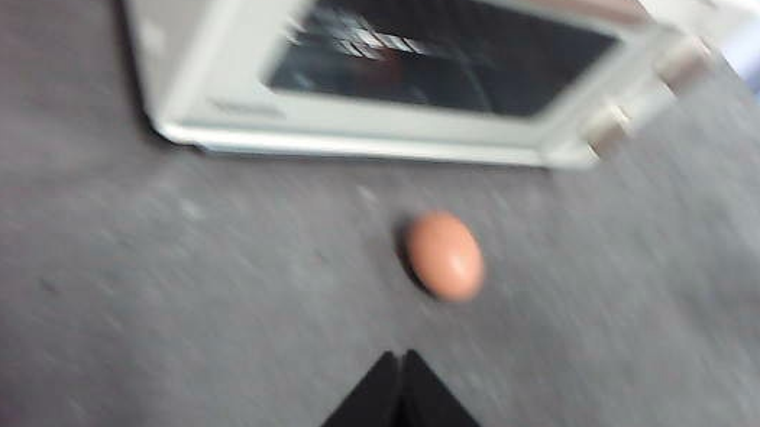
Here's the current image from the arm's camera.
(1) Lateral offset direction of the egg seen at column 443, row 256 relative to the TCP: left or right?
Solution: right
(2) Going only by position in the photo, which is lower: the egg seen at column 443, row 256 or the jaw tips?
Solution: the jaw tips
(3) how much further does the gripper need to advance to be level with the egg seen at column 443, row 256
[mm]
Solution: 270 mm
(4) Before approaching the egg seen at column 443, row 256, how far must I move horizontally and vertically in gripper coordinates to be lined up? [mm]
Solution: right: 25 mm, down: 100 mm
